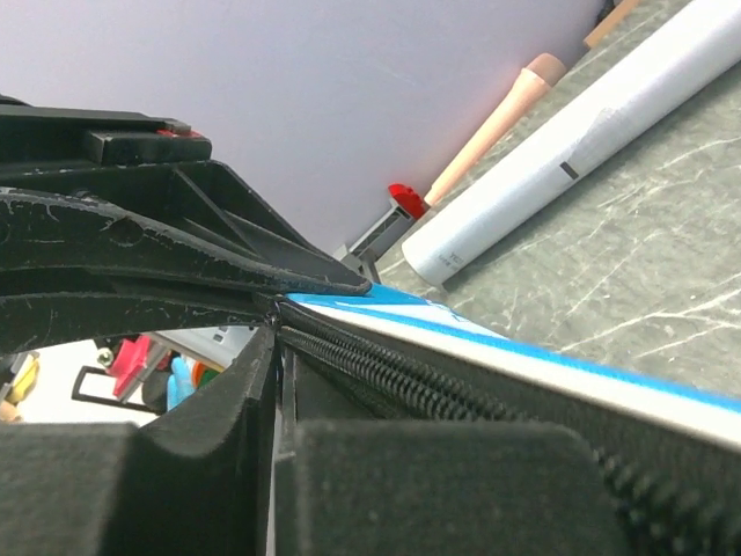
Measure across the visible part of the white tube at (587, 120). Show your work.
True size: about 6.3 cm
Endpoints: (573, 101), (613, 155)
Size in pixels = sqrt((613 - 573)^2 + (155 - 101)^2) = 67 px
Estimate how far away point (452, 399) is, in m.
0.075
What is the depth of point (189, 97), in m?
0.638
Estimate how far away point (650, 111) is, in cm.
44.6
